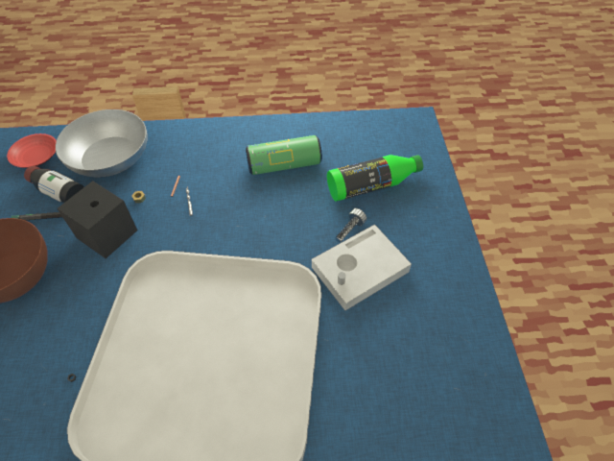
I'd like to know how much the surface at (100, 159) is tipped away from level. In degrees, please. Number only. 0
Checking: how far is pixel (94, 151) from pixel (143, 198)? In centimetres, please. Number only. 16.6
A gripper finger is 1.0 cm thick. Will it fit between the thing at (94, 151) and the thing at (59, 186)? yes
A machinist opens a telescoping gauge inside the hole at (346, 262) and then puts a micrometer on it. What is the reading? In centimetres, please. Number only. 3.2
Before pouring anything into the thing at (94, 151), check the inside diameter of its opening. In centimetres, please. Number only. 15.8
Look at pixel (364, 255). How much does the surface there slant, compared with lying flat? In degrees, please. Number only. 0
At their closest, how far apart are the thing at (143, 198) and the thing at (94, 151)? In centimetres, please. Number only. 4.7
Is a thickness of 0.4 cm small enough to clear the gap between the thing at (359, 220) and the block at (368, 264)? yes
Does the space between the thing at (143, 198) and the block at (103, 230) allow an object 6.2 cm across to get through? no
